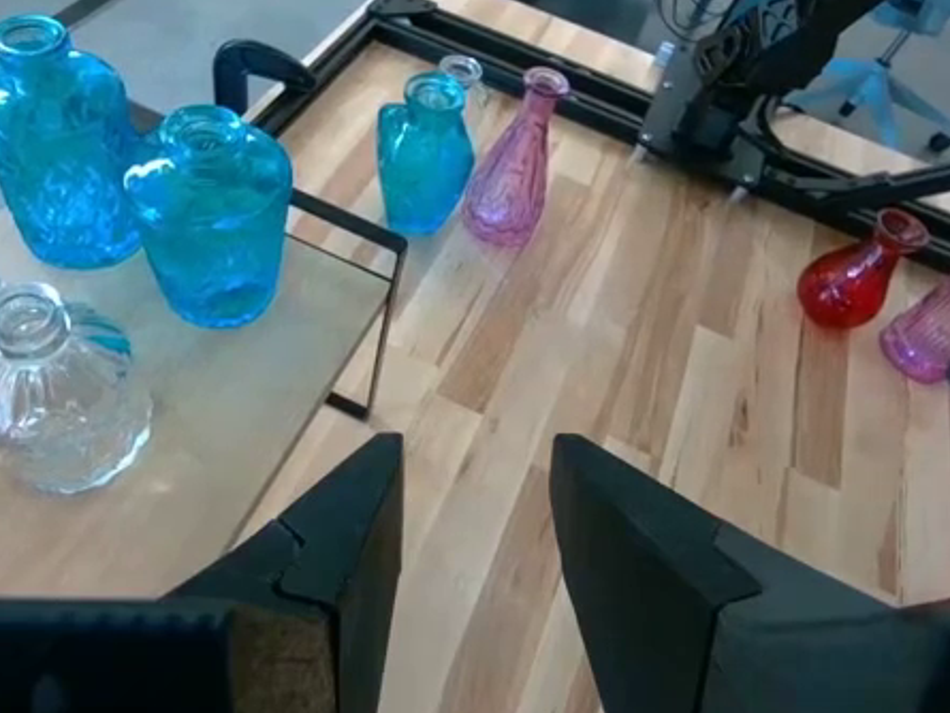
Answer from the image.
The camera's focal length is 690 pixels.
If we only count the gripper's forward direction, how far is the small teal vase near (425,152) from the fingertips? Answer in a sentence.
I'd say 17 inches.

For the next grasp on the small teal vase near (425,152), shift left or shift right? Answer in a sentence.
Pretty sure it's left.

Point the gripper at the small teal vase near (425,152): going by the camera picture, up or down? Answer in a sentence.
That's a move up.

